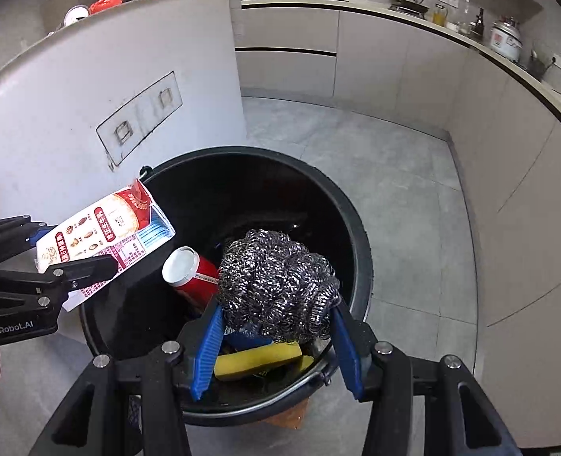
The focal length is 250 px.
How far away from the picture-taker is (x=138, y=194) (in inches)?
6.52

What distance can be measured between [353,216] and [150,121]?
1.194 feet

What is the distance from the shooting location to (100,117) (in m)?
0.247

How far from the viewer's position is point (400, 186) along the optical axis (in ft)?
3.751

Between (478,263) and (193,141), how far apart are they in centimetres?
118.4

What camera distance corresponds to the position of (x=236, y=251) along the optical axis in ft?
0.362

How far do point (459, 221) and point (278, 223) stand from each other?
1.170 meters

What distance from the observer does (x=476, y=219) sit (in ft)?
2.979

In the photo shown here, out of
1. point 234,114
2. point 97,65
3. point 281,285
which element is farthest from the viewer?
point 234,114

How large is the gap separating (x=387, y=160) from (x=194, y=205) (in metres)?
1.263

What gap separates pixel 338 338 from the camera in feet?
0.295

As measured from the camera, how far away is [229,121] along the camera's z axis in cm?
60.3

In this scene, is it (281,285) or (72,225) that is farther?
(72,225)

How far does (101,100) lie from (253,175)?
0.249 meters

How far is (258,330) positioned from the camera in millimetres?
100

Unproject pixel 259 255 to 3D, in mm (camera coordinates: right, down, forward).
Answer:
(-9, 12, 108)

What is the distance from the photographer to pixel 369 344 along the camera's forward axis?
0.076m

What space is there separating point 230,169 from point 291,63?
159.0 cm

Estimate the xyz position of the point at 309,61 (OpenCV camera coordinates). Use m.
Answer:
(0.202, -1.123, 1.363)

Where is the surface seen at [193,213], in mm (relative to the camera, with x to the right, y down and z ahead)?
(-107, -19, 288)

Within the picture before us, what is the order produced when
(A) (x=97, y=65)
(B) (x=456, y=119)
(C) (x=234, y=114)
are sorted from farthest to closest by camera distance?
(B) (x=456, y=119), (C) (x=234, y=114), (A) (x=97, y=65)

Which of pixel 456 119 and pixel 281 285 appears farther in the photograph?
pixel 456 119

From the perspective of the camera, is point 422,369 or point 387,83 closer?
point 422,369
